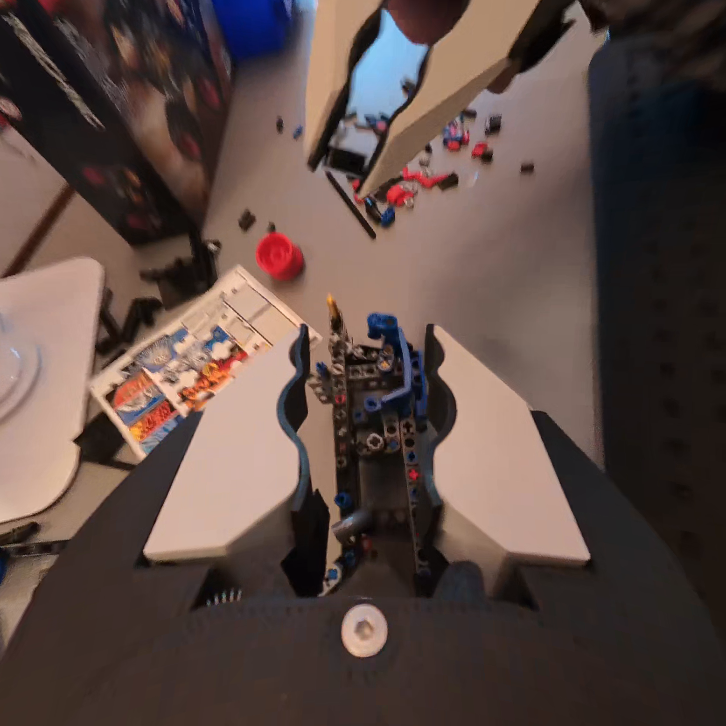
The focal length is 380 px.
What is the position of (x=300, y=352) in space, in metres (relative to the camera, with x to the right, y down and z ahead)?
(-0.020, -0.003, 0.120)

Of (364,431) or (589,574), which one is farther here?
(364,431)

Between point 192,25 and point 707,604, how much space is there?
555 mm

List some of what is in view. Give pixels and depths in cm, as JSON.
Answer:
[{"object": "table", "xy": [477, 261], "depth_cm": 28.0}]

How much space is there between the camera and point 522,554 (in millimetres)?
61

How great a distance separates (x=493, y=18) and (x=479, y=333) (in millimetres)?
166

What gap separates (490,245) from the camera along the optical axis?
284 millimetres

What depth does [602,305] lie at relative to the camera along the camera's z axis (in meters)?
0.242

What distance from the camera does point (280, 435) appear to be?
8.5 cm

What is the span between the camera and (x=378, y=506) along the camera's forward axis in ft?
0.632

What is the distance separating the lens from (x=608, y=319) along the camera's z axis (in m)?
0.233

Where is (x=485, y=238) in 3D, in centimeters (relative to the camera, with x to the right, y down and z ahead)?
(9.4, -9.5, 28.8)

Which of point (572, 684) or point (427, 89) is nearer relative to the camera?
point (572, 684)

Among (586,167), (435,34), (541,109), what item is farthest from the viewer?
(541,109)

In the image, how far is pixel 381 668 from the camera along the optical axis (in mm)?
45

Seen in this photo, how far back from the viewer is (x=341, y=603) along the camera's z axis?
5.2 centimetres

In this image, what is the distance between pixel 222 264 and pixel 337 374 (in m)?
0.194

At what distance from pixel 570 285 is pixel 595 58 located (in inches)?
9.27
